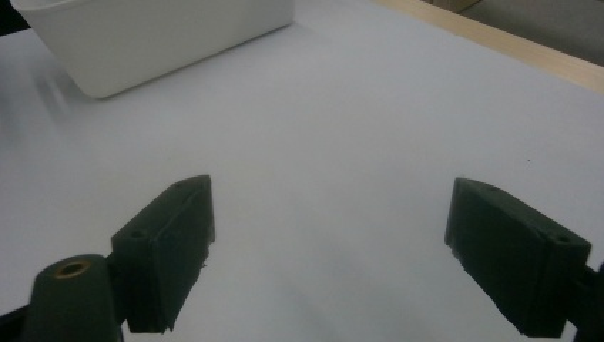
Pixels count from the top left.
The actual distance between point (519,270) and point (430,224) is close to 6 inches.
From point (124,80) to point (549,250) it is 14 inches.
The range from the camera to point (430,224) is 8 inches.
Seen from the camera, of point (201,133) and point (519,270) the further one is point (201,133).
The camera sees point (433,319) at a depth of 7 inches.
